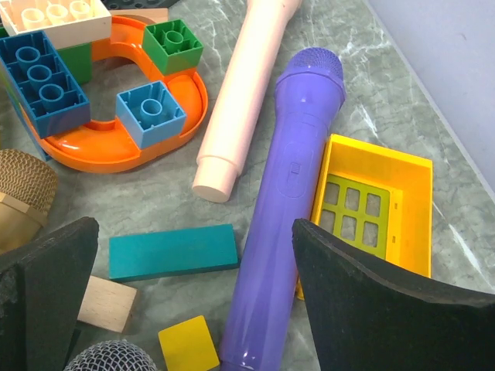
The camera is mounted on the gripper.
**Question:** Cutting the photo along a vertical line between the purple toy microphone located at 283,209 and the teal block located at 172,252, which half, right or left, would the purple toy microphone located at 283,209 end up in?
**Answer:** Right

**Question:** If the photo were rotated 180 degrees, which side of the purple toy microphone located at 283,209 would the teal block located at 172,252 be on, left or right?
**Answer:** Right

**Question:** Zoomed in at the bottom of this image and scrolling up, which of the purple toy microphone located at 283,209 or the pink microphone located at 244,93 comes into view first?
**Answer:** The purple toy microphone

